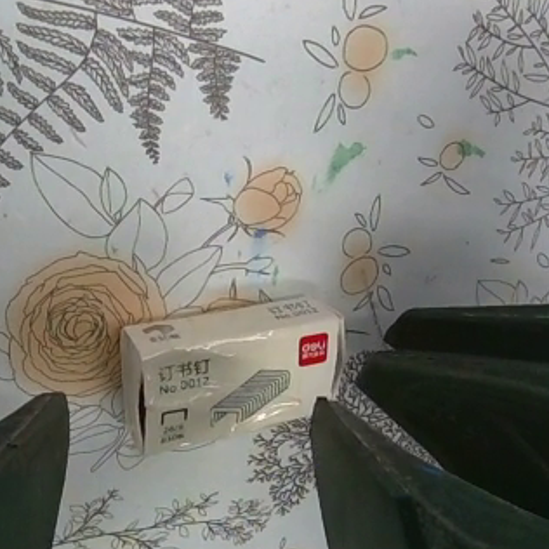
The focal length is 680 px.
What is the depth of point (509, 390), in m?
0.152
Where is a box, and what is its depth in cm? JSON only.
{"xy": [218, 376], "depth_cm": 16.9}
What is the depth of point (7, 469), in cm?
10.2
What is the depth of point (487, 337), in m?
0.178
